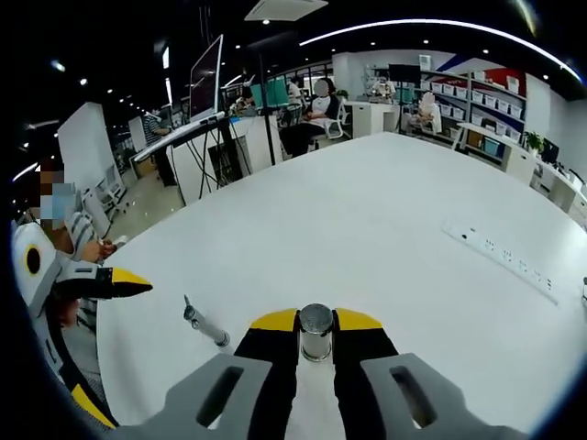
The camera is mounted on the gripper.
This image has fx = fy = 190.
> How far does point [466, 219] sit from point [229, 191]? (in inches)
20.1 inches
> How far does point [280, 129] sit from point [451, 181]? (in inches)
81.5 inches
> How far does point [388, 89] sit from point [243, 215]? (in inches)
172.7 inches
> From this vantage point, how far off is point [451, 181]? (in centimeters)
38.9 centimeters
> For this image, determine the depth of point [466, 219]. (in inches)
10.7 inches
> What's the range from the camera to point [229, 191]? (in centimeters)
43.2 centimeters
